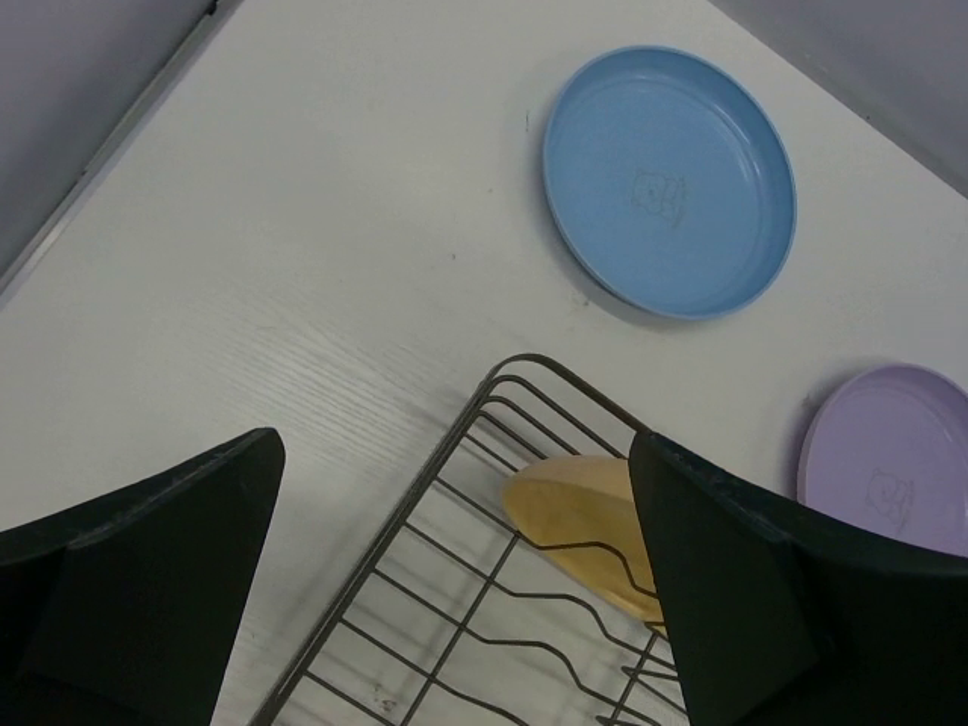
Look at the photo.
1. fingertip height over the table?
About 210 mm.
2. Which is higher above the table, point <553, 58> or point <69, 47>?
Point <69, 47>.
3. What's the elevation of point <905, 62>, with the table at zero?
About 24 mm.
